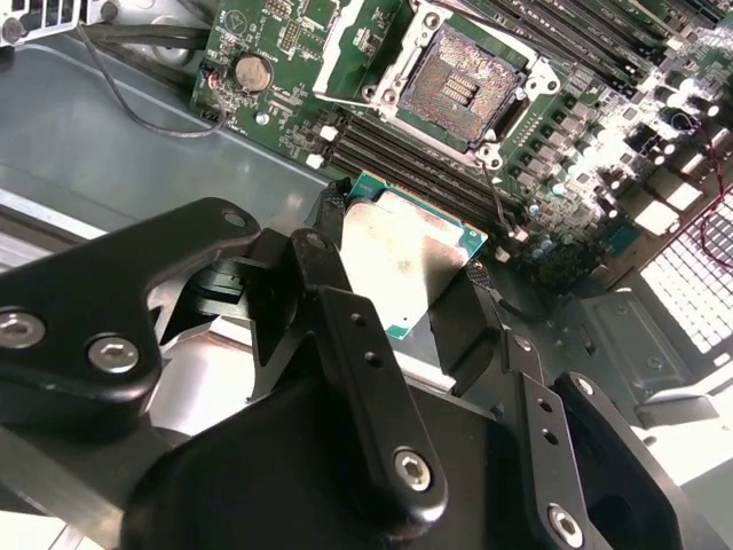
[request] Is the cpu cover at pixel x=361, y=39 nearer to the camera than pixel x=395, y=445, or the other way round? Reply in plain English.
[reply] It's pixel x=395, y=445.
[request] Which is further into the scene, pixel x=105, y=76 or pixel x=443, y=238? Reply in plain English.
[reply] pixel x=105, y=76
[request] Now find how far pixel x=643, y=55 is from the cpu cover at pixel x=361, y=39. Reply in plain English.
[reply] About 159 millimetres.
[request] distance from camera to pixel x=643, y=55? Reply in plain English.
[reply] Roughly 252 millimetres from the viewpoint.
